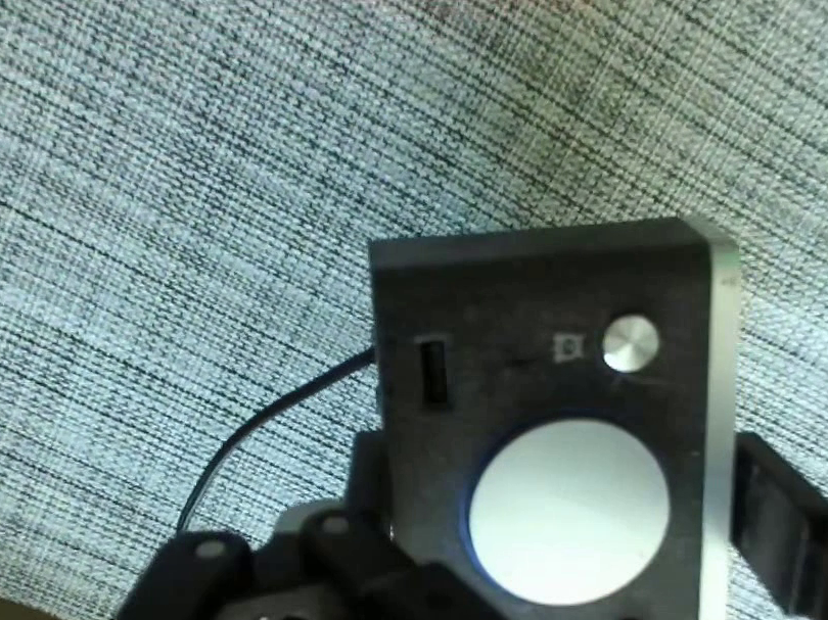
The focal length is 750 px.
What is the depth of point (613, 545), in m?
0.14
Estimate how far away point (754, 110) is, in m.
0.22
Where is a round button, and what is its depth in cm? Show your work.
Pixel: (570, 493)
Opposite edges: (469, 512), (669, 512)
Apparent span = 669 − 469 = 200 px
Actual span ≈ 3.8 cm
Depth = focal length × actual span ÷ apparent span = 750 × 3.8 ÷ 200 = 14.2 cm
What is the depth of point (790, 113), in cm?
21.7
